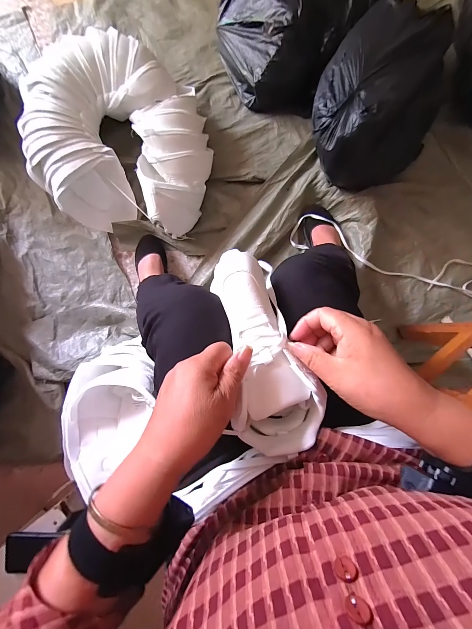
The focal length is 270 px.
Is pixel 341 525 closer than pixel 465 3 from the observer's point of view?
Yes

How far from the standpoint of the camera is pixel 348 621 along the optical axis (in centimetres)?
14.0

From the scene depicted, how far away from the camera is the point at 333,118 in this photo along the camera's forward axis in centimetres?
59.8

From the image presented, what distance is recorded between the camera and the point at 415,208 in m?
0.827

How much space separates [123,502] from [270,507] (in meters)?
0.132

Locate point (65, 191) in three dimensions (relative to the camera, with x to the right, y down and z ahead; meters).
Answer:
(-0.455, -0.329, 0.726)

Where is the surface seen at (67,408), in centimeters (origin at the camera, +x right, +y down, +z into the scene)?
(-28.9, 16.1, 46.6)

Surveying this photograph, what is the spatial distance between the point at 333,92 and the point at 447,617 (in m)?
0.810

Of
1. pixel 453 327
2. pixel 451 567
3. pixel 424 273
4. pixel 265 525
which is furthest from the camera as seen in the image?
pixel 424 273

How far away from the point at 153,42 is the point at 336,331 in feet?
3.670

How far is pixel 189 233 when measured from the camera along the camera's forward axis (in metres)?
0.806

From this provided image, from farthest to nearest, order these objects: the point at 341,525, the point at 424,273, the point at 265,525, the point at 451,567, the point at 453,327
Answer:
the point at 424,273, the point at 453,327, the point at 265,525, the point at 341,525, the point at 451,567

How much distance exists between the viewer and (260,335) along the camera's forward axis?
1.001 feet

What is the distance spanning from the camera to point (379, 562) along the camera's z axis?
6.48 inches

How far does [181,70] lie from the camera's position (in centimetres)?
84.9

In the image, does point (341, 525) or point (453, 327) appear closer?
point (341, 525)

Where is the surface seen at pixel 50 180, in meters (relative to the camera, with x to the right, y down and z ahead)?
(-0.486, -0.352, 0.713)

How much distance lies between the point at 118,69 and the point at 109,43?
0.212 feet

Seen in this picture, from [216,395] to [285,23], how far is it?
0.908 metres

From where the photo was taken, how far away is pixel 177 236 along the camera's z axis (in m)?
0.777

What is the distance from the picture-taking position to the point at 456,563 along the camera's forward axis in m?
0.154

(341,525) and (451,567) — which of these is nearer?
(451,567)

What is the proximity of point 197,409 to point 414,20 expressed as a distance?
94.2 centimetres
